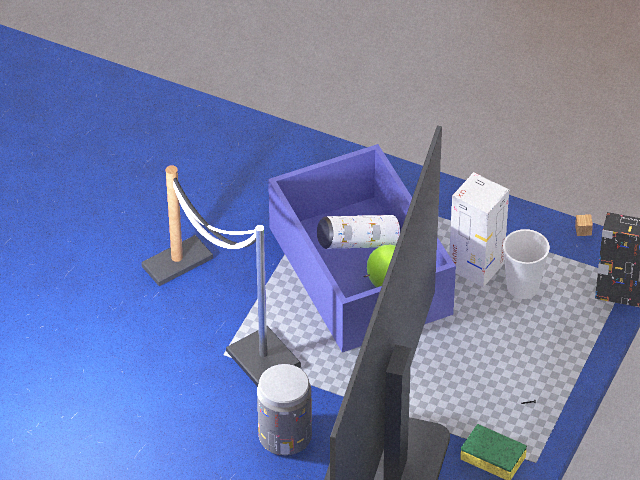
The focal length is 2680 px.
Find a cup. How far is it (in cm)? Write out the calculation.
Position in the image: (524, 262)
Edge pixels: (526, 229), (526, 298)
Apparent size = 298 − 229 = 69 px
True size ≈ 11.5 cm
Distance = focal length × true size / apparent size = 2680 × 11.5 / 69 = 446.7 cm
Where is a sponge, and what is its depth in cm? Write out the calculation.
Position in the image: (493, 452)
Edge pixels: (466, 440), (520, 464)
Apparent size = √((520 − 466)² + (464 − 440)²) = 59 px
True size ≈ 9.2 cm
Distance = focal length × true size / apparent size = 2680 × 9.2 / 59 = 417.9 cm
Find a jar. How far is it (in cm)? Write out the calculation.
Position in the image: (284, 409)
Edge pixels: (284, 364), (284, 454)
Apparent size = 454 − 364 = 90 px
True size ≈ 14.8 cm
Distance = focal length × true size / apparent size = 2680 × 14.8 / 90 = 440.7 cm
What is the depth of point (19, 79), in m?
4.775
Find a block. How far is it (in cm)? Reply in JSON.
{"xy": [583, 225], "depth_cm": 450.1}
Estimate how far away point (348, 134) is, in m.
5.636
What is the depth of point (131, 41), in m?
5.828
